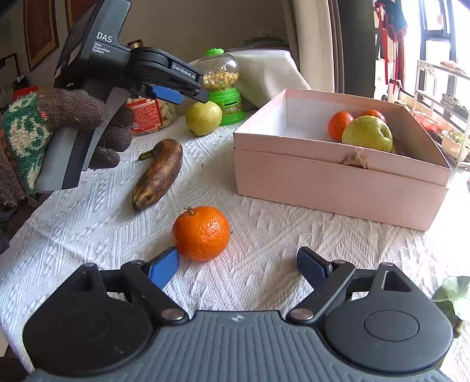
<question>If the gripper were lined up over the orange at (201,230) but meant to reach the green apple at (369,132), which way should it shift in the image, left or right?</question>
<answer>right</answer>
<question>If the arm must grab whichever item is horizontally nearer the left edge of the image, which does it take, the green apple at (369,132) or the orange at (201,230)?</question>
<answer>the orange</answer>
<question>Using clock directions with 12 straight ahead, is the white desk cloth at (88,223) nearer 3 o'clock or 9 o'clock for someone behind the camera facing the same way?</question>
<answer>9 o'clock</answer>
